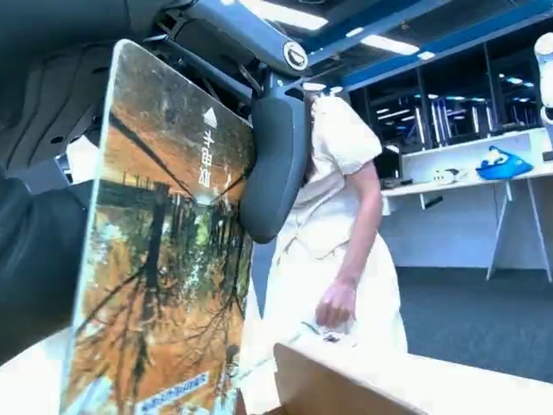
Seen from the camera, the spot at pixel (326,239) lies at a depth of 891 millimeters.
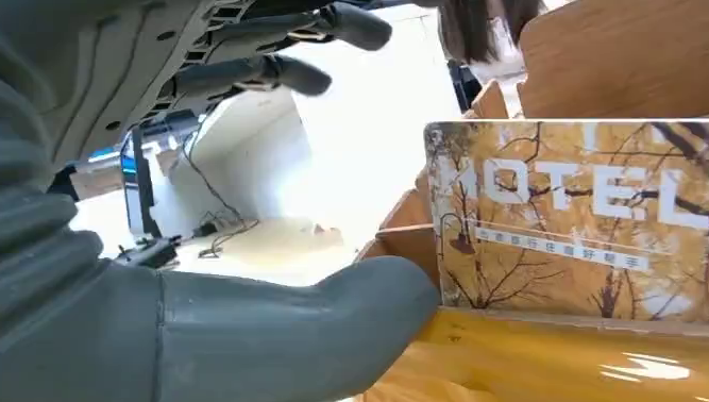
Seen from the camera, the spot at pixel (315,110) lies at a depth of 469 millimeters.
